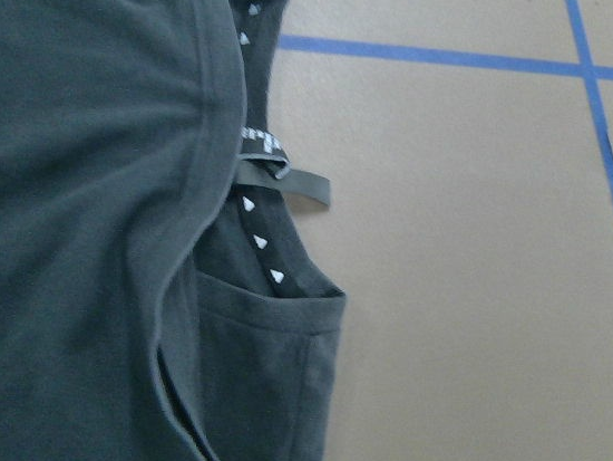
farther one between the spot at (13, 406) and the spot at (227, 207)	spot at (227, 207)
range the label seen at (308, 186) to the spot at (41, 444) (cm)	17
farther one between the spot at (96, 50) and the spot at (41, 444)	spot at (96, 50)
